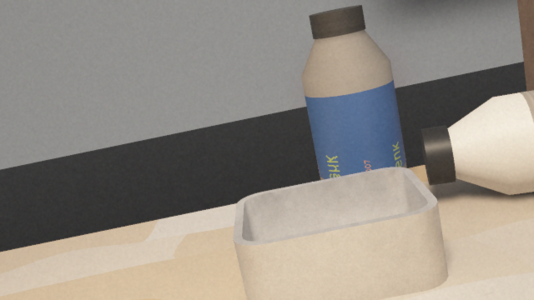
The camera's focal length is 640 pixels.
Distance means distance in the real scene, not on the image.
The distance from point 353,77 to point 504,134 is 8 cm.
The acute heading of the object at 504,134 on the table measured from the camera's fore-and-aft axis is 79 deg.
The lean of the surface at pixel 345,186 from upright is 0 deg.
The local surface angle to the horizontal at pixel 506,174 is 72 deg.
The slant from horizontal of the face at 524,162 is 85 deg.
